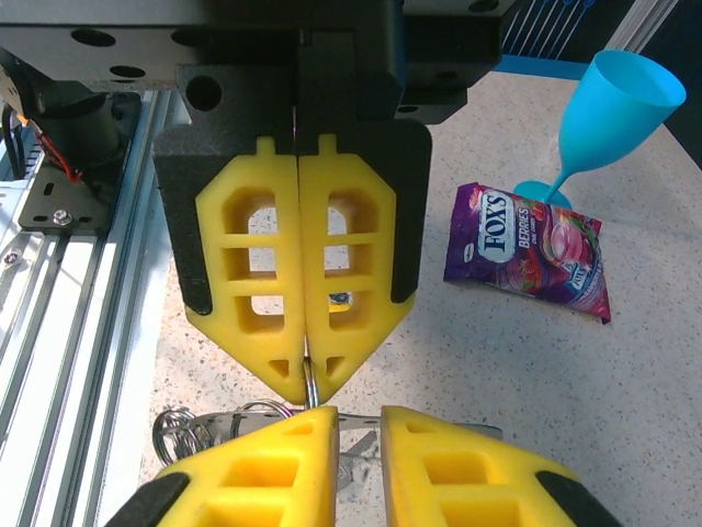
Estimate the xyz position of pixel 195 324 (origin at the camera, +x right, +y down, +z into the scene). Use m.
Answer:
(-0.034, 0.012, 0.092)

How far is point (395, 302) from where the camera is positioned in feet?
0.319

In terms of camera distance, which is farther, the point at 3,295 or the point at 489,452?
the point at 3,295

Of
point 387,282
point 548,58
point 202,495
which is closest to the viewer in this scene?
point 202,495

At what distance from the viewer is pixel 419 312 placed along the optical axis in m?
0.392

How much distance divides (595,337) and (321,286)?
40.2 centimetres

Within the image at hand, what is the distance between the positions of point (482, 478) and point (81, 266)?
15.13 inches

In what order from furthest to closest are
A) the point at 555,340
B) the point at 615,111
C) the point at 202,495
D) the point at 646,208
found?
the point at 646,208, the point at 555,340, the point at 615,111, the point at 202,495

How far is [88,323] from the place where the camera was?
334 mm

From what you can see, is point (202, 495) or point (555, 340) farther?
point (555, 340)

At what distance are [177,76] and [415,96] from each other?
65 millimetres

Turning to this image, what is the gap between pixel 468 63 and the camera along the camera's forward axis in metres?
0.101

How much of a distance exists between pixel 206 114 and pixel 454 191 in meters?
0.446

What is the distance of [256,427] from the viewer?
30.2 centimetres

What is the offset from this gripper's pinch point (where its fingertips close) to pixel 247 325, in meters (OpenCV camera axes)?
(-0.025, -0.022, 0.003)

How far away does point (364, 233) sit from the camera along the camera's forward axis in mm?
94

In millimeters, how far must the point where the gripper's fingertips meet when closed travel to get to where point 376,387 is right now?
259

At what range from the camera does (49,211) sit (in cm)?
37.4

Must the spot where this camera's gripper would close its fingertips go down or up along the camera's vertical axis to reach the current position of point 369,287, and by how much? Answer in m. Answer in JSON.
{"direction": "up", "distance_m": 0.030}

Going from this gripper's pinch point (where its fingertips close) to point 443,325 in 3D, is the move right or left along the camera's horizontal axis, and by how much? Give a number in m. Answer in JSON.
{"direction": "right", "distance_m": 0.081}

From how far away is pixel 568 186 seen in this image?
53.8 centimetres

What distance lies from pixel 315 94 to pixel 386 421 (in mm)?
62

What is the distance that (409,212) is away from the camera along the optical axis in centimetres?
8.8

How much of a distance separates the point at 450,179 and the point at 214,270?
454mm

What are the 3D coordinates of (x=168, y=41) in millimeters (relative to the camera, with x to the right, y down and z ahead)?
(-33, -40, 75)

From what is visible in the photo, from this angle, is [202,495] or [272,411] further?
[272,411]

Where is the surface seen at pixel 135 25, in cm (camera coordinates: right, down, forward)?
(-3.6, -4.0, 7.0)
